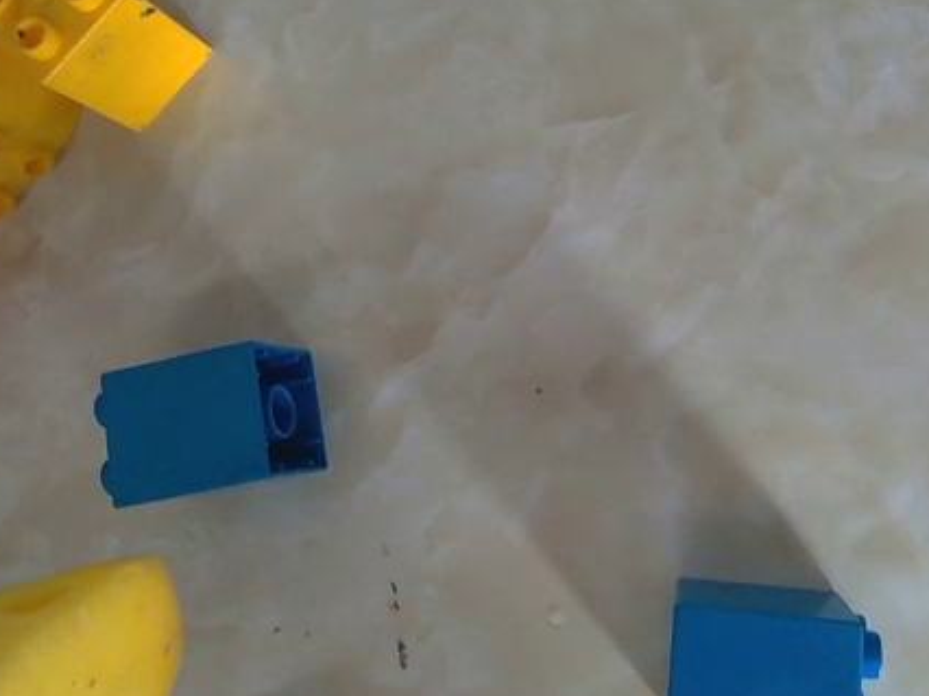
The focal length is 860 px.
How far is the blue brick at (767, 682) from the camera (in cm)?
17.0
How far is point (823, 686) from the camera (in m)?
0.170
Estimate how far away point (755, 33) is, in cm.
22.7
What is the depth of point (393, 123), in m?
0.235
